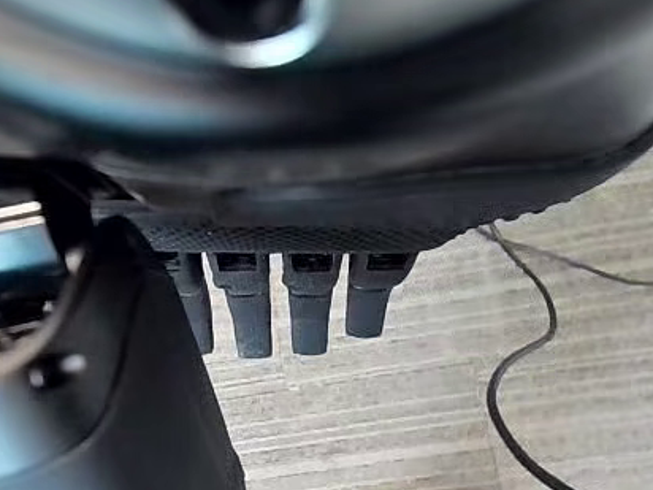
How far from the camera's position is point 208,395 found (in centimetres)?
7.1

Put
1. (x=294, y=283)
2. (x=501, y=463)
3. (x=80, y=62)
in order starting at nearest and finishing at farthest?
1. (x=80, y=62)
2. (x=294, y=283)
3. (x=501, y=463)

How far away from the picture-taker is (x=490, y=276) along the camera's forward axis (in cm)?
65.9

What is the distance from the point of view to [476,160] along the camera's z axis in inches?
2.64

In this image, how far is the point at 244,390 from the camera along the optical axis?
67.0cm

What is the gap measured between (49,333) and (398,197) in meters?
0.05

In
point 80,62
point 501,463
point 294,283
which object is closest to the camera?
point 80,62

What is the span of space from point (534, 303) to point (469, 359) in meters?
0.11

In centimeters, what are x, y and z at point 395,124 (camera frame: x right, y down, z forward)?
(0.8, -1.4, 6.0)

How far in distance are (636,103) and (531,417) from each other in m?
0.65

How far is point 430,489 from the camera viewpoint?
61.6cm

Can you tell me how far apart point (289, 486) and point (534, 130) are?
26.77 inches

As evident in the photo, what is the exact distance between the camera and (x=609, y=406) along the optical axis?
61.2 centimetres

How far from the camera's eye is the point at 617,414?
609mm

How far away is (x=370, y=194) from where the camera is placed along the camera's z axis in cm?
6.9

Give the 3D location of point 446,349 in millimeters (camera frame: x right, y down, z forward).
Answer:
(162, 144, 647)

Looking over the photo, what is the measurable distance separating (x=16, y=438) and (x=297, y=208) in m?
0.04

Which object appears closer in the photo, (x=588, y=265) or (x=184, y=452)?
(x=184, y=452)

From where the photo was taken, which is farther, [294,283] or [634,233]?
[634,233]

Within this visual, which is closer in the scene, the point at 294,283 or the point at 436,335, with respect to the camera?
the point at 294,283

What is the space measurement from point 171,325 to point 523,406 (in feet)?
2.15

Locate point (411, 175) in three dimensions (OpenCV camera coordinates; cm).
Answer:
(1.1, -0.9, 6.7)

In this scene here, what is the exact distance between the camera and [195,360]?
6.9cm
